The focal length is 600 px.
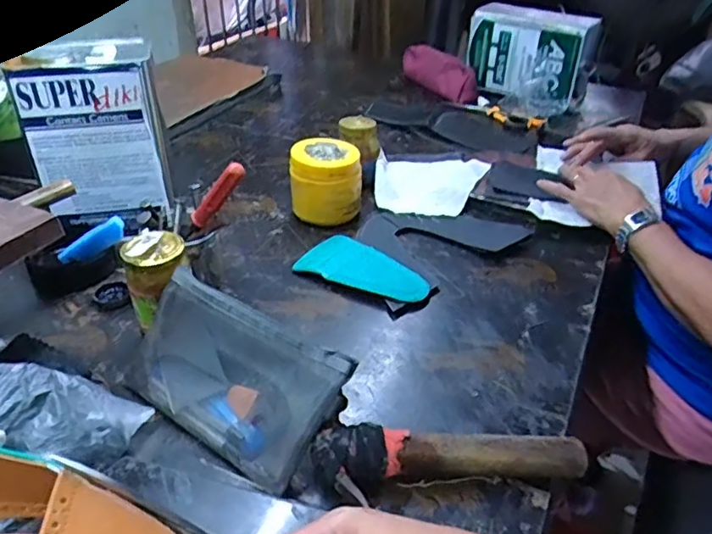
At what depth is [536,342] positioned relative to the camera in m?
0.628

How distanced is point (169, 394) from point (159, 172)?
1.078ft

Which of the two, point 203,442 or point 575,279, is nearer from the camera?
point 203,442

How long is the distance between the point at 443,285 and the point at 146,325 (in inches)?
13.21

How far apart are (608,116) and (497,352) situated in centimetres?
86.0

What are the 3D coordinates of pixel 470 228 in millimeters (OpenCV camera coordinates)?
(158, -53, 831)

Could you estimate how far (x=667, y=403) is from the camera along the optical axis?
0.758 meters

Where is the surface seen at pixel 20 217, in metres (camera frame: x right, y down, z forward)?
(-0.295, -0.044, 0.528)

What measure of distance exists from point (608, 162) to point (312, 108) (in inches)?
23.12

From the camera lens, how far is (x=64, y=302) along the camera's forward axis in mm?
692

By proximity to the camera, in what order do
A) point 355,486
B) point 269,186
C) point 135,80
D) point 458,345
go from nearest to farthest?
point 355,486
point 458,345
point 135,80
point 269,186

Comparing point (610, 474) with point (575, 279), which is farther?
point (610, 474)

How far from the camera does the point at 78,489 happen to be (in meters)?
0.292

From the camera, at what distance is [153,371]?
22.11 inches

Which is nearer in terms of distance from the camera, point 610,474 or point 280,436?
point 280,436

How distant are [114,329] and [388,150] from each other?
2.014 feet

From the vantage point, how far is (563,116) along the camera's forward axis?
48.43 inches

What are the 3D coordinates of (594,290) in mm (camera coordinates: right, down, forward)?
(283, 28, 711)

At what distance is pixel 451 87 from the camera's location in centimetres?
127.0

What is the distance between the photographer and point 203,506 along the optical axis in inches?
17.71

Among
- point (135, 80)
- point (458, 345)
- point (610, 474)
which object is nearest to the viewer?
point (458, 345)

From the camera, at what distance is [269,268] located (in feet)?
2.468

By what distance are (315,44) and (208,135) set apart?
108.1 cm
